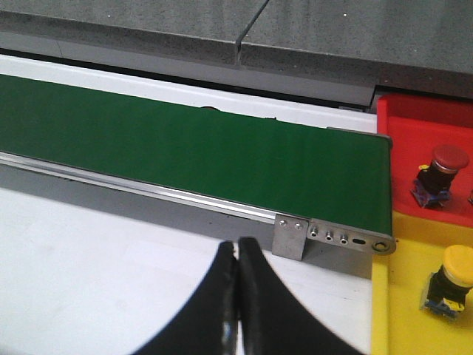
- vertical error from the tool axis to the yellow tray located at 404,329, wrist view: 0.189 m down
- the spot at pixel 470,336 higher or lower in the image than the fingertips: lower
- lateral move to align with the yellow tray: 0.154 m right
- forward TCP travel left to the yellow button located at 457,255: 0.171 m
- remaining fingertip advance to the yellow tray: 0.171 m
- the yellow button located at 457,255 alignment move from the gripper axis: 0.186 m right and 0.108 m down
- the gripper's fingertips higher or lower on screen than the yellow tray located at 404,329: higher
